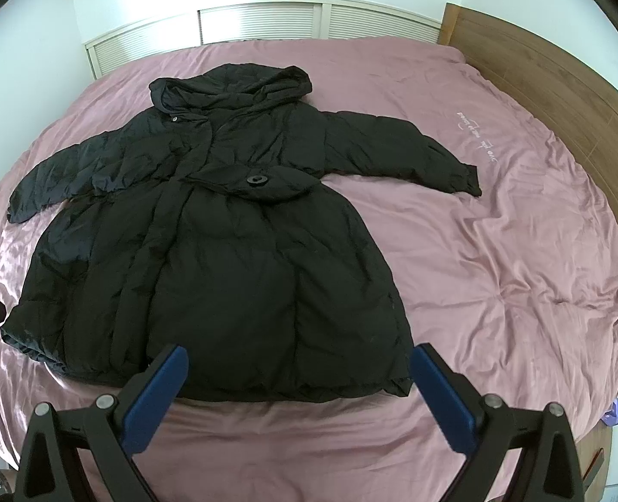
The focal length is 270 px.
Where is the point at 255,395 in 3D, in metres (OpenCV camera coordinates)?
(-0.056, 0.152, 0.248)

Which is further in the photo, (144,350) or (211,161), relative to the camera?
(211,161)

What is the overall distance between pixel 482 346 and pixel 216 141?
62.4 centimetres

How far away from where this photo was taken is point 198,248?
317 mm

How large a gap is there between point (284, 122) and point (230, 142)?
5.13 inches

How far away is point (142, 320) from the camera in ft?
0.789

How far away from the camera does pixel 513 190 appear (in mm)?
462

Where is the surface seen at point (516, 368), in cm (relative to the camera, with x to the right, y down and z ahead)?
(34.0, 18.2, 30.2)

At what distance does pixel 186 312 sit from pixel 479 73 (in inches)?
54.15

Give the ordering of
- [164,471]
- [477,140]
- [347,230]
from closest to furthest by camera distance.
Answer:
[164,471], [347,230], [477,140]

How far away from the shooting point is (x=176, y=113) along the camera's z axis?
0.541 m

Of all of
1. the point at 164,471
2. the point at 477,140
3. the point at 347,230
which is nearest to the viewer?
the point at 164,471

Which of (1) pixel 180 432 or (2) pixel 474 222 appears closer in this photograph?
(1) pixel 180 432

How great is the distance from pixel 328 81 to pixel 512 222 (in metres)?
0.687

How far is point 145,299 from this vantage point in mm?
255

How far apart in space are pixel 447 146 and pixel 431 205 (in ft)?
0.851

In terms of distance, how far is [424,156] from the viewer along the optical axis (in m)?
0.471

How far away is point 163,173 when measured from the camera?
0.425 meters

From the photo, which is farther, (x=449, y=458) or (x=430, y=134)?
(x=430, y=134)

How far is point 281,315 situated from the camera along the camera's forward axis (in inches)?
11.38

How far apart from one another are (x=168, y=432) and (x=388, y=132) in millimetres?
646

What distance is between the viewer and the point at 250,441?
0.793 feet

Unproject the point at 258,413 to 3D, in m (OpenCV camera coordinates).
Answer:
(-0.057, 0.186, 0.261)
